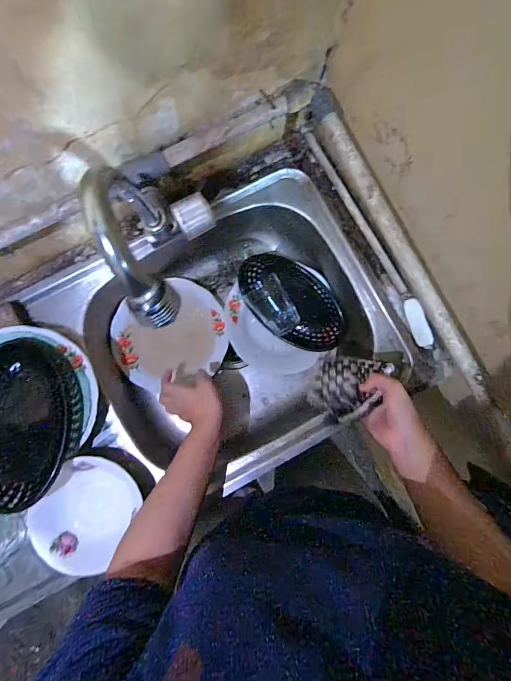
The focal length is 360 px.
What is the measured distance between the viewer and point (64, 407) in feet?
1.718

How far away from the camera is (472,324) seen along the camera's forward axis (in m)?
0.491

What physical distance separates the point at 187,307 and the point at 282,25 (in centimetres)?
44.1

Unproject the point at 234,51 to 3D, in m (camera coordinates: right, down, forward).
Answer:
(-0.022, -0.306, 0.384)

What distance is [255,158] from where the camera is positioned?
1.928ft

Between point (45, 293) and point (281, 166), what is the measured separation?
42.8 centimetres

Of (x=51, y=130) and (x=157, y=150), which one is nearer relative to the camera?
(x=51, y=130)

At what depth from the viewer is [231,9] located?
0.337 metres

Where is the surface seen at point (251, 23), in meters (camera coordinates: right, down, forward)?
(-0.004, -0.321, 0.367)

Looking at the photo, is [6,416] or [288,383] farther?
[288,383]

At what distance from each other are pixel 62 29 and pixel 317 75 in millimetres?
344

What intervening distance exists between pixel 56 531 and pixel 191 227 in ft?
1.494

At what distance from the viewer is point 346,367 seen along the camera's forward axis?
50.2 cm

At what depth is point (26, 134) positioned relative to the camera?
35.3cm

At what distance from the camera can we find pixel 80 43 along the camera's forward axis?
30.0cm

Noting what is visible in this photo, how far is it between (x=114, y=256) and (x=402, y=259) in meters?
0.370

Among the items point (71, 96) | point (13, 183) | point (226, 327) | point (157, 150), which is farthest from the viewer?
point (226, 327)

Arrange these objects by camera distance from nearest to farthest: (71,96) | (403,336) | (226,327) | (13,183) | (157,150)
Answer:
(71,96) < (13,183) < (157,150) < (403,336) < (226,327)

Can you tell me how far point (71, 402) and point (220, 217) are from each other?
35.9 centimetres

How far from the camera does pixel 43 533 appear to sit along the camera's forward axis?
1.633ft

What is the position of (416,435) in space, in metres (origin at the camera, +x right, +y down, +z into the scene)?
(0.191, 0.113, 0.430)

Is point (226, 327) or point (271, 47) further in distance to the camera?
point (226, 327)

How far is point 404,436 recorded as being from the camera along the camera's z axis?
43.7cm
